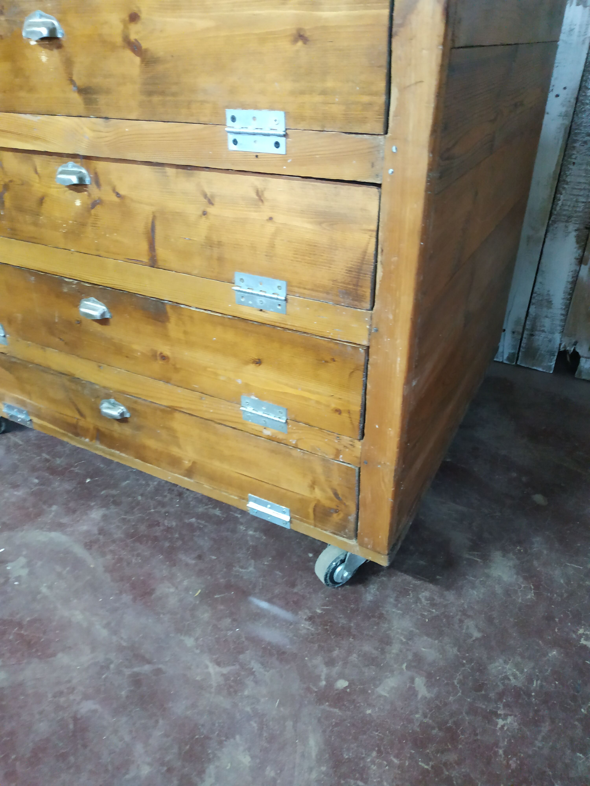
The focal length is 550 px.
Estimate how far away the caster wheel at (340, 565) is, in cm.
90.5
